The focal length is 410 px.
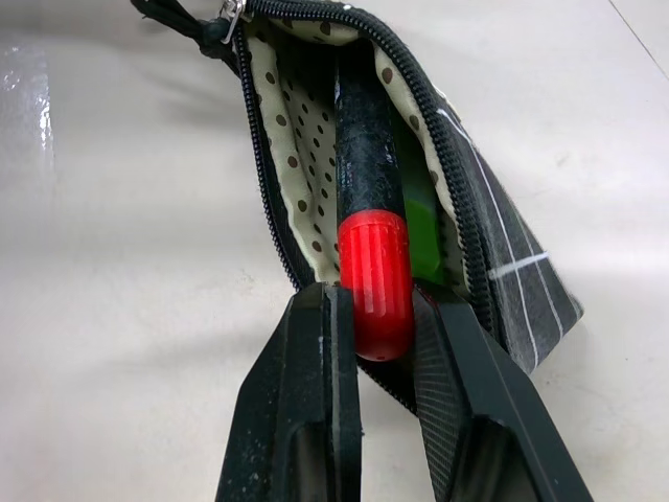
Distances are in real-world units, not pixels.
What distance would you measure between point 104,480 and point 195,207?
0.382 feet

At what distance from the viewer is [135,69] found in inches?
8.85

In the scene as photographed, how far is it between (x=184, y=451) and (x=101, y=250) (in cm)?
9.5

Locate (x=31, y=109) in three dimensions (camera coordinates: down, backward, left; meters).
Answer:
(-0.073, -0.212, 0.154)

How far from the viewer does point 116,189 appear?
197 mm

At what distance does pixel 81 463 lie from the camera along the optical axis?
0.152 meters

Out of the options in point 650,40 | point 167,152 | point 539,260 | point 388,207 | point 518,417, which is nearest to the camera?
point 518,417

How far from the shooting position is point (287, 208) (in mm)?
123

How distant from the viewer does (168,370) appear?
167 millimetres

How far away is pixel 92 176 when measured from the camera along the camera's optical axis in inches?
7.86

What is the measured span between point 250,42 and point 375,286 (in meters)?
0.081

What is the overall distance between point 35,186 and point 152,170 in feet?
0.179

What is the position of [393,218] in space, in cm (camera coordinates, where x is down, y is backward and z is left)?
(-0.8, -10.2, -1.6)

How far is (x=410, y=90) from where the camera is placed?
0.372ft

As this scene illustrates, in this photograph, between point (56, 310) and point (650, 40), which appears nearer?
point (56, 310)

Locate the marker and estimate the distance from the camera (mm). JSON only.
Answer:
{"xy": [372, 251], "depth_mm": 98}

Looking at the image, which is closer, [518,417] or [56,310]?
[518,417]

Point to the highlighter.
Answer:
[422,235]

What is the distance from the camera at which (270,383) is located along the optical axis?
65 mm
